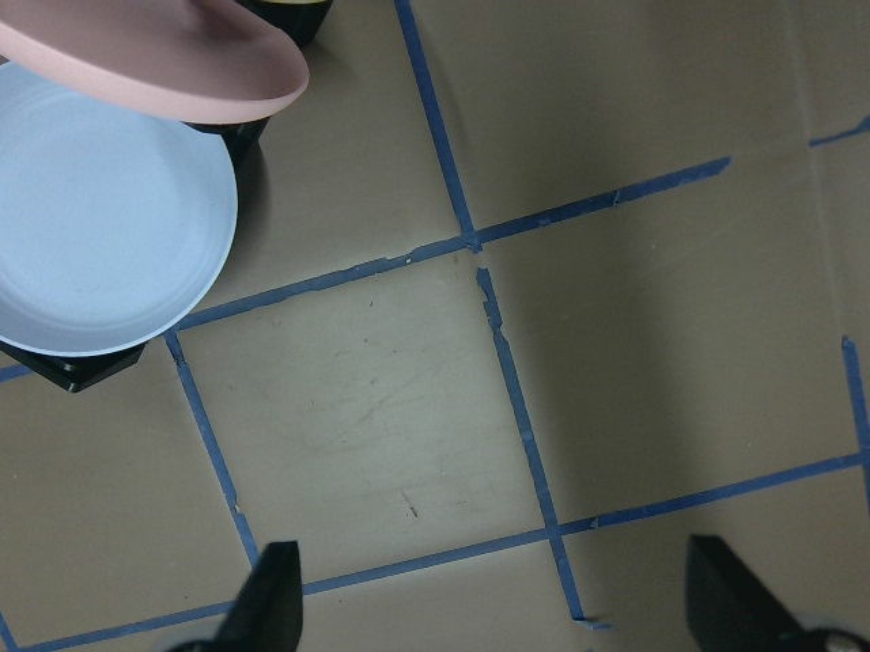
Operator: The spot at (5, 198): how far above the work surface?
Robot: 25 mm
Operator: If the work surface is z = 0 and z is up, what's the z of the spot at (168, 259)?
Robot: 24 mm
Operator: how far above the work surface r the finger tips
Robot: 312 mm
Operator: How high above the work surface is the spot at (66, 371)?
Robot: 69 mm
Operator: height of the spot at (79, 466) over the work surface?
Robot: 0 mm
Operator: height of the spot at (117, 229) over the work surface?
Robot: 17 mm
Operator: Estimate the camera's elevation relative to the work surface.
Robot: 457 mm
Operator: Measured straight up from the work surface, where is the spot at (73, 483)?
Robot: 0 mm
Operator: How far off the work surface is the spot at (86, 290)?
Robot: 31 mm
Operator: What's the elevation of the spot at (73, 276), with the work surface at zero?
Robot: 29 mm
